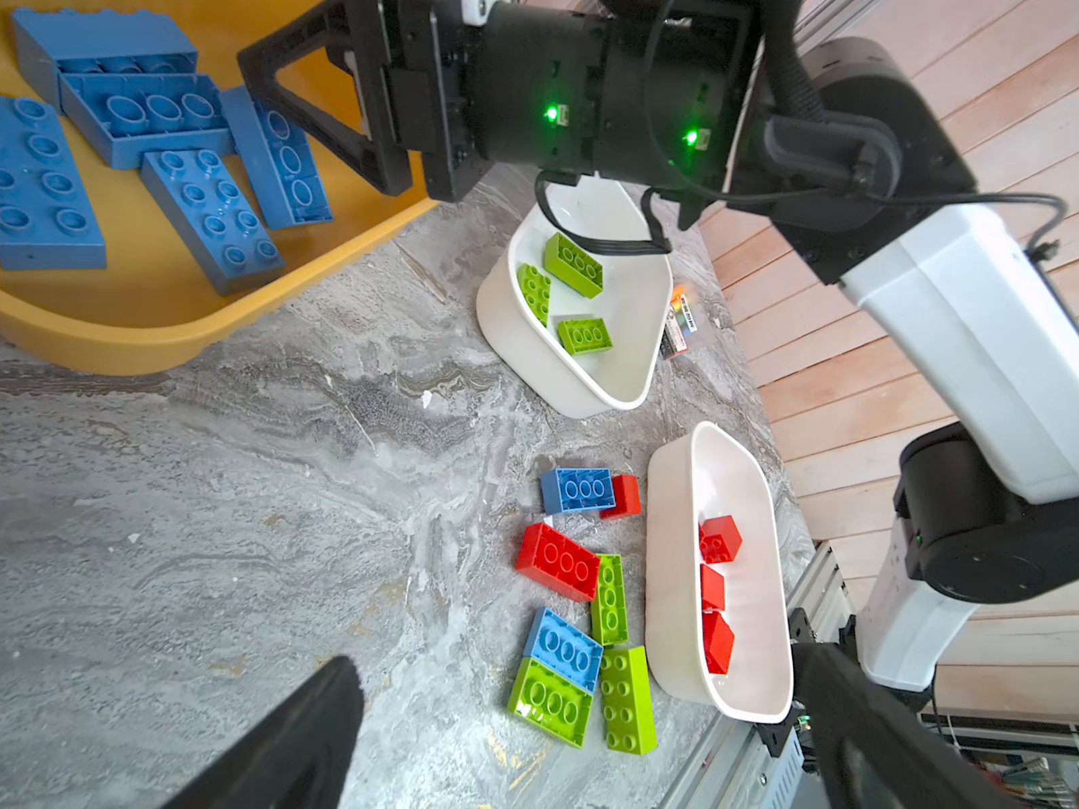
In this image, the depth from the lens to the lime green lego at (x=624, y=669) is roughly 34 cm.
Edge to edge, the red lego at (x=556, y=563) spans 4 cm.
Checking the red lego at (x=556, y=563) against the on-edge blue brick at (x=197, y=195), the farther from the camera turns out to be the red lego.
